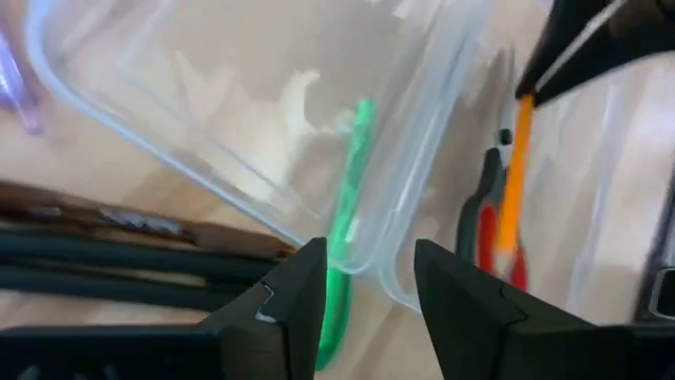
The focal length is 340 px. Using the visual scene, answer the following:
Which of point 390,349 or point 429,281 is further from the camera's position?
point 390,349

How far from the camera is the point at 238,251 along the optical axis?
14.8 centimetres

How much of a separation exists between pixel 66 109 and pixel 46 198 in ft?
0.12

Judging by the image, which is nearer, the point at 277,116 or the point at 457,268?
the point at 457,268

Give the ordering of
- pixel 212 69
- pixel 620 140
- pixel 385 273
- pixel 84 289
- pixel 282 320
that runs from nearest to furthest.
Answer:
pixel 282 320 → pixel 84 289 → pixel 212 69 → pixel 385 273 → pixel 620 140

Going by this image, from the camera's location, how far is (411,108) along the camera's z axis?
0.21 meters

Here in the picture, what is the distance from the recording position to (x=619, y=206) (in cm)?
28.7

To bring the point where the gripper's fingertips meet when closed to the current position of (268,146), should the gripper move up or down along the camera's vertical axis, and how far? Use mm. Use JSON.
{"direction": "up", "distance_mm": 42}

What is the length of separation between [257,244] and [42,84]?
4.12 inches

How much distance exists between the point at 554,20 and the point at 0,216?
25.3 cm

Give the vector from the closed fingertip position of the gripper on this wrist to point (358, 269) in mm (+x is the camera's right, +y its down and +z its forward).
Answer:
(-1, 20, 68)

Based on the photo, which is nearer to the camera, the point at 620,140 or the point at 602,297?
the point at 602,297

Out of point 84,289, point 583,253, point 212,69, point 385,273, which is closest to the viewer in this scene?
point 84,289

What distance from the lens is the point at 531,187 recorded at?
243 mm

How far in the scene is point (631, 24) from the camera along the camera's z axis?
15.5cm

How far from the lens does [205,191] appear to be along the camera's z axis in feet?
0.50

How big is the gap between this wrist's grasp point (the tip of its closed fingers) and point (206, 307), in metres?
0.08

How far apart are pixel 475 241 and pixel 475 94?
4.01 inches

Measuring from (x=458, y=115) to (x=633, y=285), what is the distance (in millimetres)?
214

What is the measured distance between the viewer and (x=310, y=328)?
0.258ft

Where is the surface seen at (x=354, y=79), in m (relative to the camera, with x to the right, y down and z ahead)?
(0.008, -0.065, 0.193)

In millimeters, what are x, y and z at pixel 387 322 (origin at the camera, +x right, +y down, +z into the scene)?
(25, 68, 180)

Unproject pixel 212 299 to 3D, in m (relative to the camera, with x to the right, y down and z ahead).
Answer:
(-0.053, 0.044, 0.142)

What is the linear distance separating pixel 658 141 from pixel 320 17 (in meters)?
0.36

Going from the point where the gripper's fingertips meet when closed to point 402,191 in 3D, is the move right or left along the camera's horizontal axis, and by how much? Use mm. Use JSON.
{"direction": "right", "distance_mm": 25}

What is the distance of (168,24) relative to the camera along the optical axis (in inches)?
6.11

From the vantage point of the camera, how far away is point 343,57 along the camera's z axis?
0.631 feet
